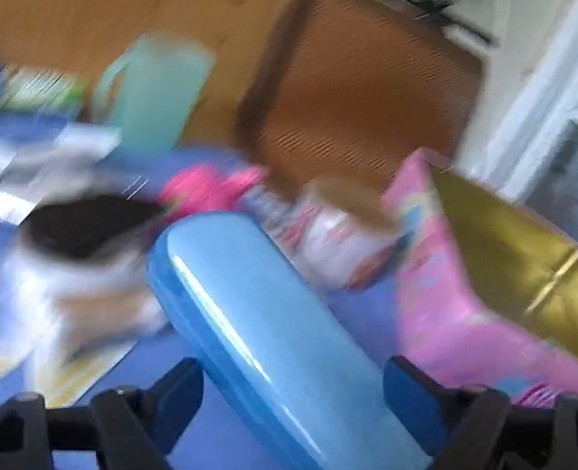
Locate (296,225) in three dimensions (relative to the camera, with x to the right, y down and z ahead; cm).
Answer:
(0.5, -0.8, 34.1)

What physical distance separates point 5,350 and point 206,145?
36.2 cm

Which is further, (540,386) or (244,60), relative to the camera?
(244,60)

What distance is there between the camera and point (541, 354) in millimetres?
258

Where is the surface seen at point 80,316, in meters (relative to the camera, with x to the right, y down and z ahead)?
(-0.099, 0.037, 0.193)

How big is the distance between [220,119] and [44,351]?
37.2 cm

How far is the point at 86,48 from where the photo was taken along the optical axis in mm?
413

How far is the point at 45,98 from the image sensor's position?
1.210 ft

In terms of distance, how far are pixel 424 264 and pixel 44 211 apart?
0.262m

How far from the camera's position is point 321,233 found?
12.57 inches

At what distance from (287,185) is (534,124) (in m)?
0.488

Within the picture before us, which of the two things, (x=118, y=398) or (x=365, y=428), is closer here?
(x=118, y=398)

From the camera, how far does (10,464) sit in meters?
0.060

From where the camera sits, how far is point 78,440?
0.081m

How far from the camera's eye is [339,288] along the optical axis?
334 millimetres

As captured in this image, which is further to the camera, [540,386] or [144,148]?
[144,148]

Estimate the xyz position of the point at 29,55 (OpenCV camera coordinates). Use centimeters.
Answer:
(-27.3, -19.2, 39.1)

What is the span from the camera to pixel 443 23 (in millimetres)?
535

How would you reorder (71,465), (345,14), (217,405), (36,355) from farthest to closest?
(345,14)
(217,405)
(36,355)
(71,465)

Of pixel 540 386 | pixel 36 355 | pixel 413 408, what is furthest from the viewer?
pixel 540 386

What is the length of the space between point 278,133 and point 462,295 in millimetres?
325

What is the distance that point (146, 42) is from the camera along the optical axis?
38.0 cm

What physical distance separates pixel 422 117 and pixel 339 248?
0.354 m
